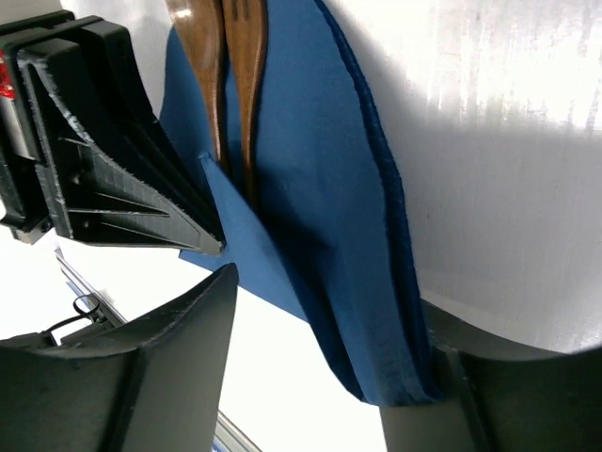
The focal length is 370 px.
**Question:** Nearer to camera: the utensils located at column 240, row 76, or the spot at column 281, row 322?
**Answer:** utensils located at column 240, row 76

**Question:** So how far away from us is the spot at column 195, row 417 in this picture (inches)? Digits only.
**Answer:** 3.6

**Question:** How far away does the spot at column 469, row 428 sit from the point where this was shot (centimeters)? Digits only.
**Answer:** 6.0

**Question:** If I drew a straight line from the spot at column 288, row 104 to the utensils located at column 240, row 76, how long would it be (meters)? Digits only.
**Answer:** 0.026

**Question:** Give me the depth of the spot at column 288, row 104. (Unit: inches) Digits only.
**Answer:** 5.8

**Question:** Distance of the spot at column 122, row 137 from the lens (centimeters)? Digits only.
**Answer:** 17.2

